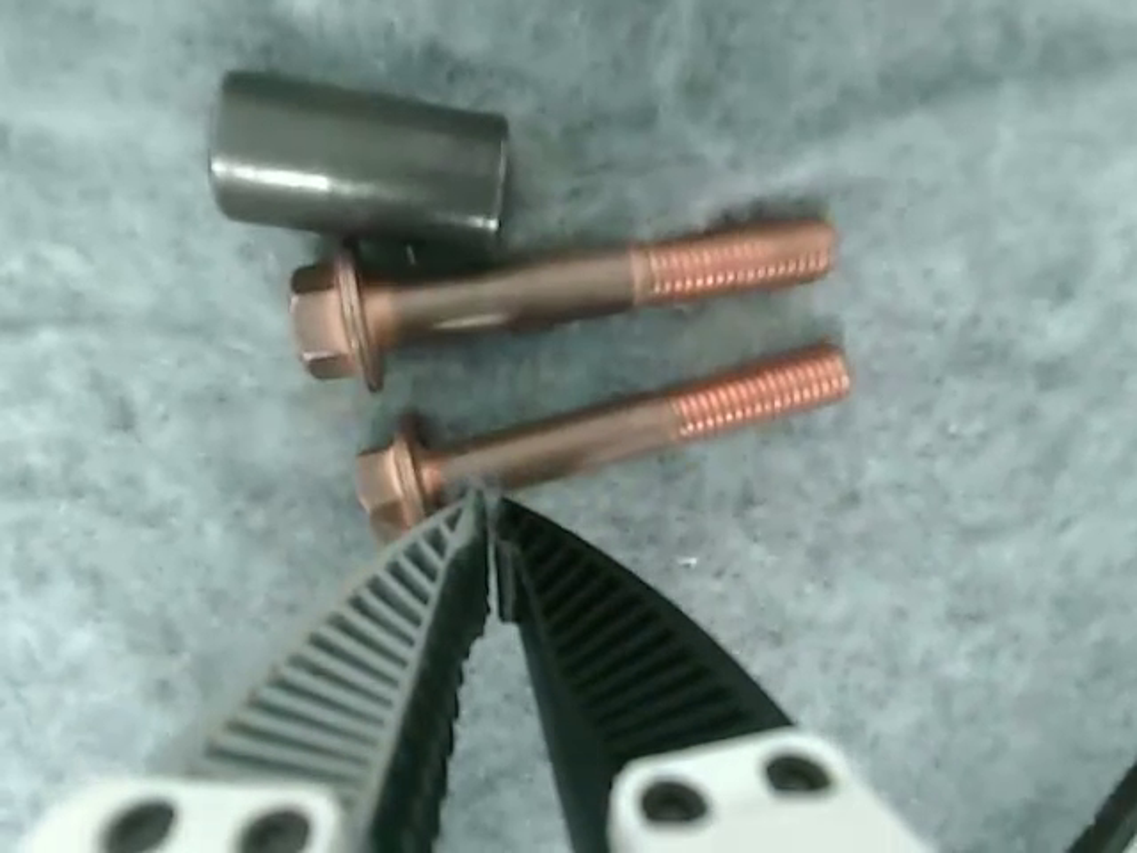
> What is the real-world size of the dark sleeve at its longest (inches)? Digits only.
1.6
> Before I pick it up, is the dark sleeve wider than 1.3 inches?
No
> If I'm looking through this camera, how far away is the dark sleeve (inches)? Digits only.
4.5
